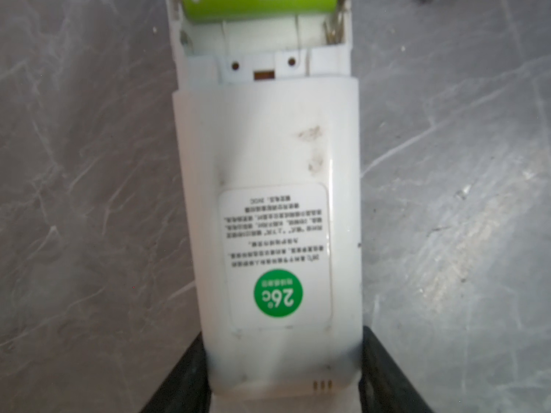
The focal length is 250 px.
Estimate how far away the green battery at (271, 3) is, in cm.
7.0
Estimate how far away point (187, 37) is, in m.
0.07
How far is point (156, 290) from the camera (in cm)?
11.4
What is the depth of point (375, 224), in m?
0.09
